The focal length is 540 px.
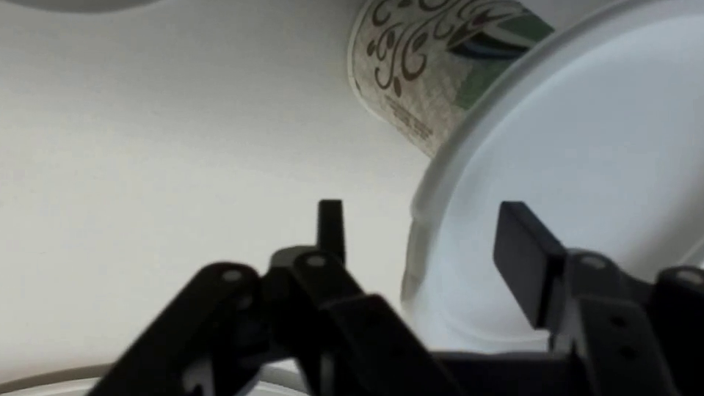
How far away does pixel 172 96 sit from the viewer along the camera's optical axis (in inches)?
9.81

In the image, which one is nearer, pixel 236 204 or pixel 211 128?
pixel 211 128

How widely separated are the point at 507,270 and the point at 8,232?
0.783 feet

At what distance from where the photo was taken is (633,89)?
0.175 meters

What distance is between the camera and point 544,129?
17.0cm

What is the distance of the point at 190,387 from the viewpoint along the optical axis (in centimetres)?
8.8

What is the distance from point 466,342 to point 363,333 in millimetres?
129

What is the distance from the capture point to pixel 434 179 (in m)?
0.162

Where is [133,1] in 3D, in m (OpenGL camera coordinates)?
(-0.043, 0.039, -0.103)

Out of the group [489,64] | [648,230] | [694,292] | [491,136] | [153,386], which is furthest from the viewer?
[648,230]

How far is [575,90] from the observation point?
0.164 m

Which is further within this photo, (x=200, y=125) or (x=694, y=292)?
(x=200, y=125)

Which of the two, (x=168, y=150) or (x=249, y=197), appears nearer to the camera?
(x=168, y=150)

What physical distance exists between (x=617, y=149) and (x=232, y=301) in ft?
0.491

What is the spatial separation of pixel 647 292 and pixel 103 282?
274mm

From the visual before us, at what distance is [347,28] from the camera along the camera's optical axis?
26.2cm

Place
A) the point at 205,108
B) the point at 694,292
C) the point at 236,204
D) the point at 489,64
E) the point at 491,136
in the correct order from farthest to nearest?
the point at 236,204 → the point at 205,108 → the point at 489,64 → the point at 491,136 → the point at 694,292

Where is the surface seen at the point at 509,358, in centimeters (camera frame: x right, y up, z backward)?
(2.8, -2.8, -9.8)

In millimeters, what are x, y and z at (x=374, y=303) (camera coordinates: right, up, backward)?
(4, -20, -101)

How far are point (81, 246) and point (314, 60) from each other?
15.8cm

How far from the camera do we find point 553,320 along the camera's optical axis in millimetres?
136

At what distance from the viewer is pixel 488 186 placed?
0.575 ft

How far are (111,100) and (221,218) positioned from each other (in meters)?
0.093
